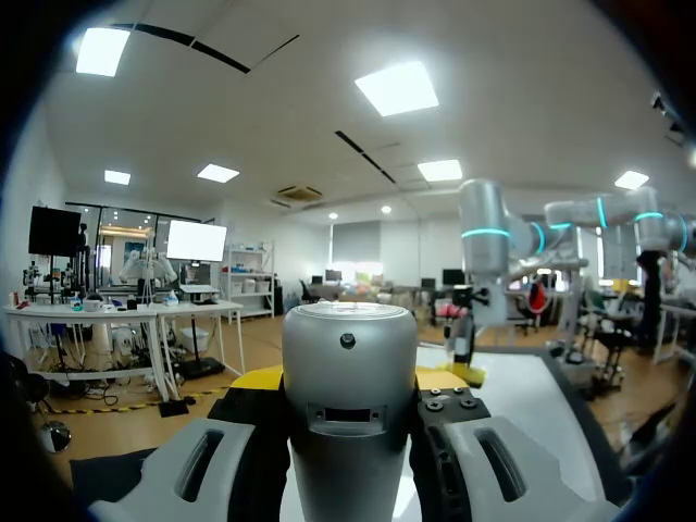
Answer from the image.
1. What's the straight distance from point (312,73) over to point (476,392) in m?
2.23 metres.
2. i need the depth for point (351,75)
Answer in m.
1.43 metres.
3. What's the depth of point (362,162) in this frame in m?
3.09 metres.
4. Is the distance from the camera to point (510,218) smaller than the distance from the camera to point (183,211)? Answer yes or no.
Yes.
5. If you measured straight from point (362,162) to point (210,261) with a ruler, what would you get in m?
2.41 metres.
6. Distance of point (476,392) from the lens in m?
0.45 metres.
